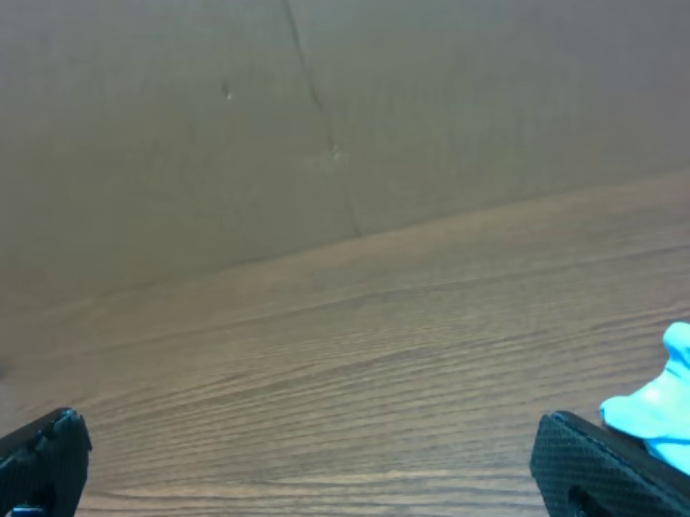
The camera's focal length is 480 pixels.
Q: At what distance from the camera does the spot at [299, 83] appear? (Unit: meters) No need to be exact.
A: 0.55 m
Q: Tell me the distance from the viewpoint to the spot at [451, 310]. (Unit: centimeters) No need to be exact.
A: 44 cm
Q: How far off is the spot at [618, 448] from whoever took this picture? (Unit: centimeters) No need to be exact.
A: 8 cm
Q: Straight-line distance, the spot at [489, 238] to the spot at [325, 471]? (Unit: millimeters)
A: 326 mm
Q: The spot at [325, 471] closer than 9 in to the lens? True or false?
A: False
